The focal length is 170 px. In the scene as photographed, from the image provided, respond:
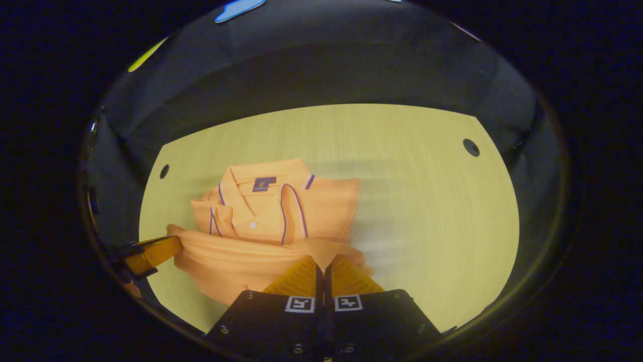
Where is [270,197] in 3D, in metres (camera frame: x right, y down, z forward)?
(-0.086, 0.024, 0.256)

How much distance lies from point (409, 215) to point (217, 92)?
501mm

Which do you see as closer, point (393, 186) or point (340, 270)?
point (340, 270)

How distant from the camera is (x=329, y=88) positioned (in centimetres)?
30.9

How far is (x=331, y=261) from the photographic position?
0.408ft

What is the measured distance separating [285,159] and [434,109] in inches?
17.21

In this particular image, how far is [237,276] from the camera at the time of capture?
0.184 metres

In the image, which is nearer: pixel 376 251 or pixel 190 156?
pixel 376 251

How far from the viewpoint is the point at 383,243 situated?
0.680 feet

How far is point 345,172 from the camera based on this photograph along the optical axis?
0.272 metres

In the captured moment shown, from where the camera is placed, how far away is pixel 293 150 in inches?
12.08

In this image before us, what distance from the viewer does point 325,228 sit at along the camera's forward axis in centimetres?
21.6

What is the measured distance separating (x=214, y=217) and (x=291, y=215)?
158 millimetres

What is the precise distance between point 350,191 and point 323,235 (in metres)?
0.081

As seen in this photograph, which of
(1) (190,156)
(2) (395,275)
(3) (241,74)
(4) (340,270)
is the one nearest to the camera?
(4) (340,270)

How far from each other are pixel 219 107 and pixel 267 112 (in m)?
0.140

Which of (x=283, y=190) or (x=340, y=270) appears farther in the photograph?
(x=283, y=190)

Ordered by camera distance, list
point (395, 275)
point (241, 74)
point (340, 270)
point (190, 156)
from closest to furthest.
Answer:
point (340, 270) < point (395, 275) < point (241, 74) < point (190, 156)

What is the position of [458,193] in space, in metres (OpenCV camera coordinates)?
(0.256, 0.018, 0.223)

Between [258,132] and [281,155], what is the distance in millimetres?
111

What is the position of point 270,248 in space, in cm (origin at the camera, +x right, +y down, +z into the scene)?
(-6.6, 9.2, 18.4)

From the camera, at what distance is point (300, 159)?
28.5 cm

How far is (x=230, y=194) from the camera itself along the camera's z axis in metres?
0.260
